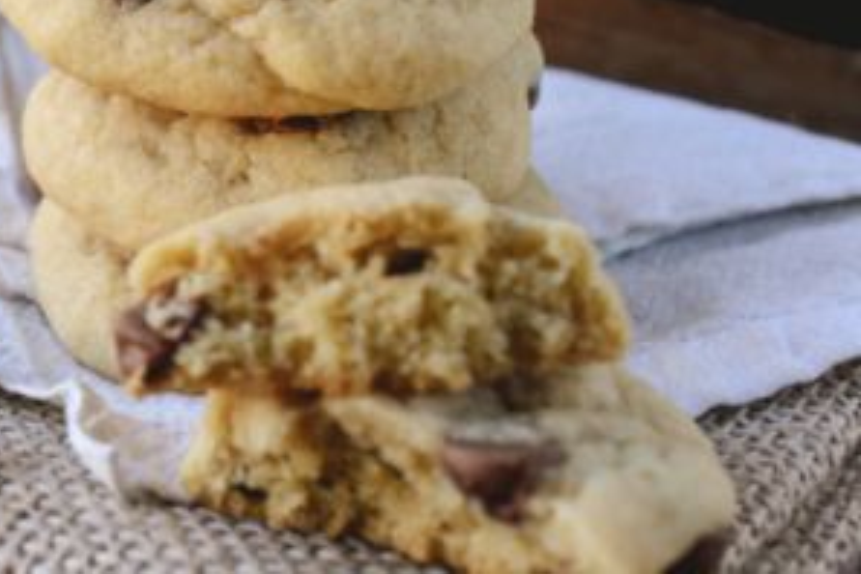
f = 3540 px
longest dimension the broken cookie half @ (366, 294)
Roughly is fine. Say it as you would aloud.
Two inches
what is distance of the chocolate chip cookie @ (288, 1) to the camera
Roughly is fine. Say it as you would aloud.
Fifteen inches
